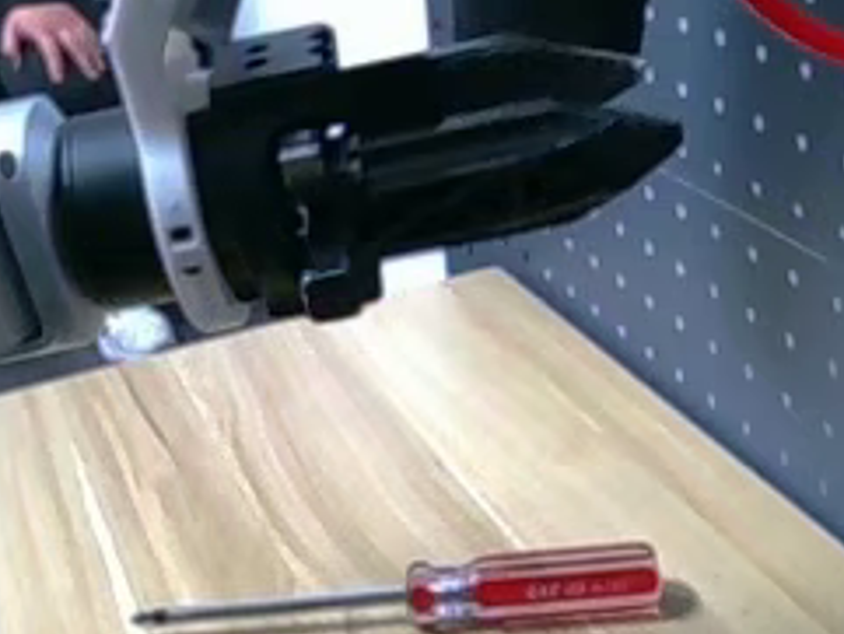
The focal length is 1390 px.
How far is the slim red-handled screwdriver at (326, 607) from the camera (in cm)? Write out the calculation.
Actual size: about 18.2 cm
Opposite edges: (138, 623), (661, 579)
Size in pixels = sqrt((661 - 138)^2 + (623 - 579)^2) = 525 px
Depth = focal length * actual size / size in pixels = 1390 * 18.2 / 525 = 48.2 cm
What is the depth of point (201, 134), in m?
0.299
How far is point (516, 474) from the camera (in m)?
0.555
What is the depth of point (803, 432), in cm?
50.0
